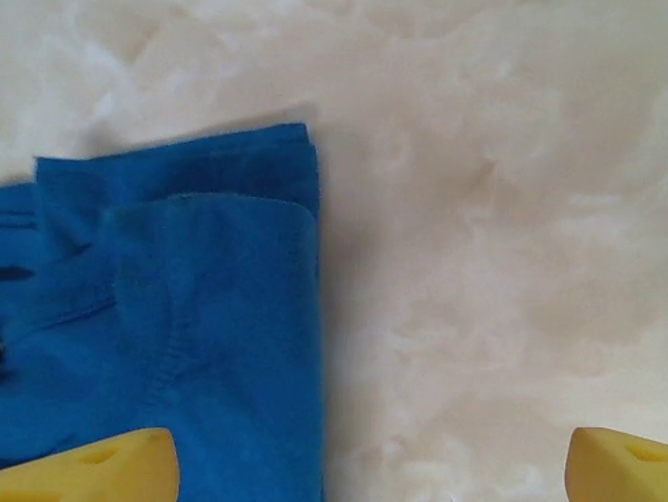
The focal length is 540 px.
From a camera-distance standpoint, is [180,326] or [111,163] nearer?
[180,326]

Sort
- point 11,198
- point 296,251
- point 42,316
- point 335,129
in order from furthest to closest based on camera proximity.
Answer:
point 11,198
point 42,316
point 335,129
point 296,251

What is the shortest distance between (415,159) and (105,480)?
12.1cm

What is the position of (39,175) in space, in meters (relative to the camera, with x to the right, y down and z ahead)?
(-0.107, -0.027, 0.200)

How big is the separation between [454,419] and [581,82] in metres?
0.10

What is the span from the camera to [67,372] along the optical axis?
18.8 centimetres

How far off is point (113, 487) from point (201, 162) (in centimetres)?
13.1

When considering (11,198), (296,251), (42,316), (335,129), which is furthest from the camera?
(11,198)

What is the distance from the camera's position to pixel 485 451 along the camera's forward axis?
5.93 inches

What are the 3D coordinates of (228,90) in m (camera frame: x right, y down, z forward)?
(-0.037, -0.057, 0.191)

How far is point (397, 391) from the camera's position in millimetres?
162

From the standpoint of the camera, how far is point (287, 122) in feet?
0.59

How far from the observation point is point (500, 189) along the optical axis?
152 mm

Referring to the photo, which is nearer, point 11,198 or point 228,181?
point 228,181

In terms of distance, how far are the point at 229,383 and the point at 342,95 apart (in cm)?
9.6

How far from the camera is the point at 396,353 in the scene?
0.16 meters

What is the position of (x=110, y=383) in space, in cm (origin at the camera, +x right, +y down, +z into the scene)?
(-7.3, 4.3, 17.7)

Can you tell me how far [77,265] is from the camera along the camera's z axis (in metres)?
0.19

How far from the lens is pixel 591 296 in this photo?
0.14 meters

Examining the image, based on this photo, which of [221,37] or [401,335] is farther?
[221,37]

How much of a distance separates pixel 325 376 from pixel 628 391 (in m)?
0.09

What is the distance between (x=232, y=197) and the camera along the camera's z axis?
15.5 cm

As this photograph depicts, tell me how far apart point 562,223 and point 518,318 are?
0.03 metres
